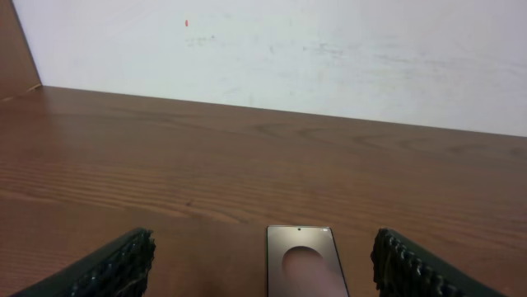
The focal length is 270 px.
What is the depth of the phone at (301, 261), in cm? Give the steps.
Actual span ≈ 7.8 cm
Edges: (266, 261), (339, 261)
Span in pixels = 339 − 266 = 73 px
Depth = focal length × actual span / span in pixels = 270 × 7.8 / 73 = 28.8 cm
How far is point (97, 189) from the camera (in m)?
0.344
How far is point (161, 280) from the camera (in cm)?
25.0
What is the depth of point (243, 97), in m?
0.614
